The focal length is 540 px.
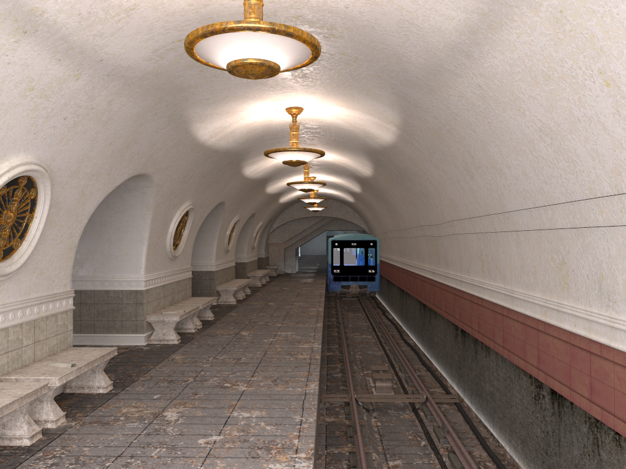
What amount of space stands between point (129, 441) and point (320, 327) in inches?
265

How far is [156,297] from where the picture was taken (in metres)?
10.3

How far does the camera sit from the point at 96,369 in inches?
261

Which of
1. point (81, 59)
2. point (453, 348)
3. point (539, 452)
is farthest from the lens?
point (453, 348)

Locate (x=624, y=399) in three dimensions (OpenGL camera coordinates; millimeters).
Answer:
(2444, -1293, -4254)

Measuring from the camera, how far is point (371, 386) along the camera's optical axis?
1107 centimetres

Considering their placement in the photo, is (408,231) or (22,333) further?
(408,231)

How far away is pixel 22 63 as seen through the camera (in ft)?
14.0

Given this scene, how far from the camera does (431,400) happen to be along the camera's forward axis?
893cm

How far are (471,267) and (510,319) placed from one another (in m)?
1.86

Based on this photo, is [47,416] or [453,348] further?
[453,348]

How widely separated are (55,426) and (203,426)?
1457 millimetres

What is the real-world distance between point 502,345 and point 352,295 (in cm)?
2010

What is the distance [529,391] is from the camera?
6555 millimetres

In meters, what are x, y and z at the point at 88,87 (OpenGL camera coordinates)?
(-2.16, 1.42, -5.22)

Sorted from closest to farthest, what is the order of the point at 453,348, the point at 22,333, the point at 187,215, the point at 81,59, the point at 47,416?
the point at 81,59
the point at 47,416
the point at 22,333
the point at 453,348
the point at 187,215

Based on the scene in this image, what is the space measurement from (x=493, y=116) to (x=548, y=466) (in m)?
3.88

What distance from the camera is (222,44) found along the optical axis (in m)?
3.75

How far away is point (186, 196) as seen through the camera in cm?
1083

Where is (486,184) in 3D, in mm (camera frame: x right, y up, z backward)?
(2166, 623, -6776)

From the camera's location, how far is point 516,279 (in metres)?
6.62

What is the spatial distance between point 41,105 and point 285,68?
2.35 meters

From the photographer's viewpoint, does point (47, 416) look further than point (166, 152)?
No
